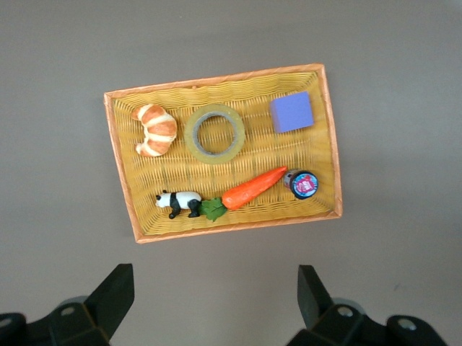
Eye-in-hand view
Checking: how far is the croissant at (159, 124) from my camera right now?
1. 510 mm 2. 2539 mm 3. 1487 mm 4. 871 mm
1.

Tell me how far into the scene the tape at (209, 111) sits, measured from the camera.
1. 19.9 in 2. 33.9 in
1.

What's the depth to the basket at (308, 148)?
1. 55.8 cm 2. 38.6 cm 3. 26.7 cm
1.

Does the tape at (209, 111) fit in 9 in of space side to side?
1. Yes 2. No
1.

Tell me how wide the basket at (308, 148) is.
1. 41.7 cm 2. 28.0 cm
2.

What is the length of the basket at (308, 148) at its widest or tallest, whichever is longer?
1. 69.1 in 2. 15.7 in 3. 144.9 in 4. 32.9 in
2.

